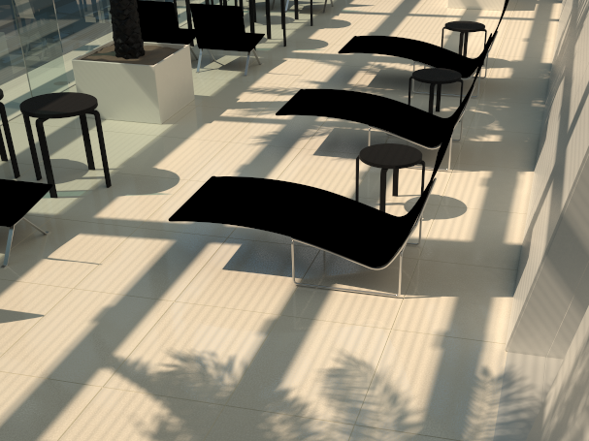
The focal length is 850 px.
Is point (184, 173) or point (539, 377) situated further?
point (184, 173)

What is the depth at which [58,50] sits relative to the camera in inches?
408

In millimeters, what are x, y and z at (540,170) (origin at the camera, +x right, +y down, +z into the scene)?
(2247, -458, 7778)

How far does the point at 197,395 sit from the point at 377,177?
3.89m

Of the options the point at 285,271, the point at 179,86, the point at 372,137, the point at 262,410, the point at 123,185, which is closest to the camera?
the point at 262,410

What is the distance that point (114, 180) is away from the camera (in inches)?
338

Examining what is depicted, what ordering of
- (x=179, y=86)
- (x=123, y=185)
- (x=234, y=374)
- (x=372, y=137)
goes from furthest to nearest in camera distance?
(x=179, y=86) → (x=372, y=137) → (x=123, y=185) → (x=234, y=374)

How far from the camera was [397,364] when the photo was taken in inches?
216

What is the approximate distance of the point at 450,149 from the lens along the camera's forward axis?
854 cm

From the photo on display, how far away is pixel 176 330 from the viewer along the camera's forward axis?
5967 mm

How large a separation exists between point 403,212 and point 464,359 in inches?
95.6

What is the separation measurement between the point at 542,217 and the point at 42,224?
4.28 m

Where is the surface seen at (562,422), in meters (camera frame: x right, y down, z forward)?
(0.96, 0.71, 2.90)

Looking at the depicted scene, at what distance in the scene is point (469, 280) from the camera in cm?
654

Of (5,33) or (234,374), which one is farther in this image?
(5,33)

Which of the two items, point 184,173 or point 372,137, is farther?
point 372,137

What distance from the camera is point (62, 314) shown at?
622 cm

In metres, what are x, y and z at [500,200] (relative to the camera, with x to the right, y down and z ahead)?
(1.92, -0.19, 7.96)

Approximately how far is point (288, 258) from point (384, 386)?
194 cm

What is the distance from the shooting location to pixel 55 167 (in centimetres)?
894

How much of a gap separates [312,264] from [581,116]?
2321 mm

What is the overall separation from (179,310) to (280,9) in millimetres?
10577

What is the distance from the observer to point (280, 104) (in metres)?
10.8
